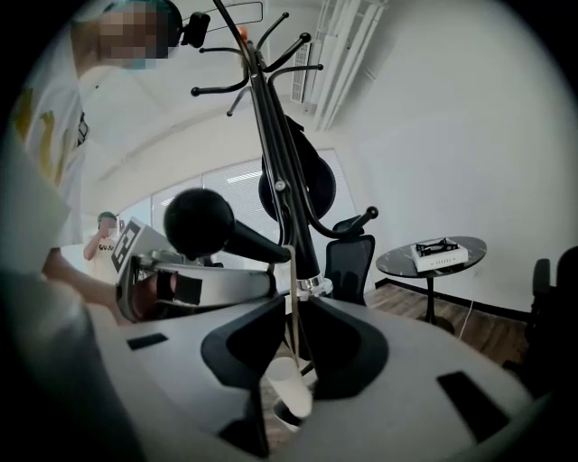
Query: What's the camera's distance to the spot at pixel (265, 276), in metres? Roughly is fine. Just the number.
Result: 0.10
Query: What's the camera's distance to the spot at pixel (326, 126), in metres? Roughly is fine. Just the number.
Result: 1.95
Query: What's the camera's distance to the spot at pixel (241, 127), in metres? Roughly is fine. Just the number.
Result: 1.89
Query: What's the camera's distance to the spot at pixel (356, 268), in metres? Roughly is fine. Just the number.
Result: 0.92
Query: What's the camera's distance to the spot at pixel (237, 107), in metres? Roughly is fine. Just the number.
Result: 1.84
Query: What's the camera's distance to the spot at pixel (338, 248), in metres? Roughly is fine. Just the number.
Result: 1.19
